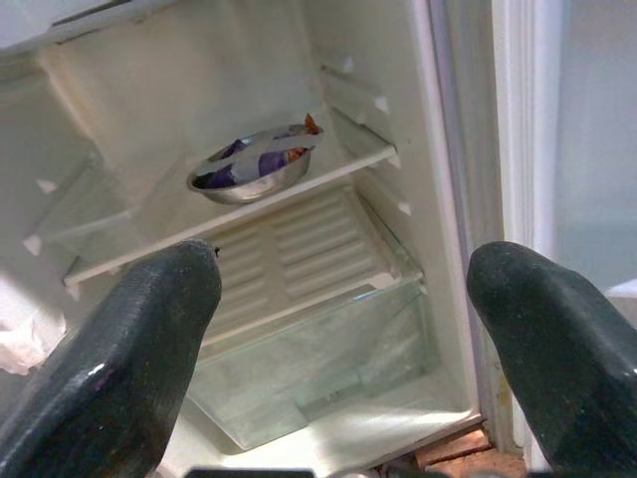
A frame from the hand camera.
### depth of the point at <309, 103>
64.2 cm

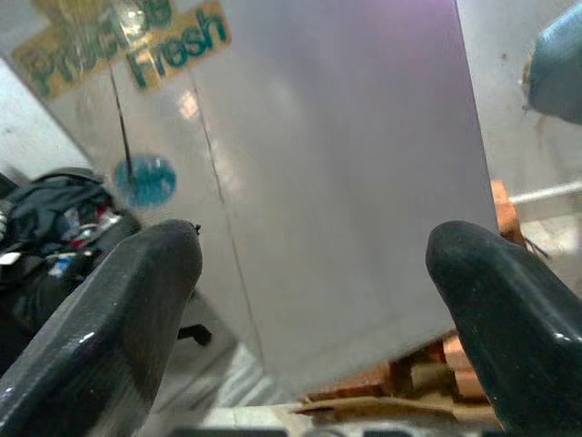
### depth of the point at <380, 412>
85.3 cm

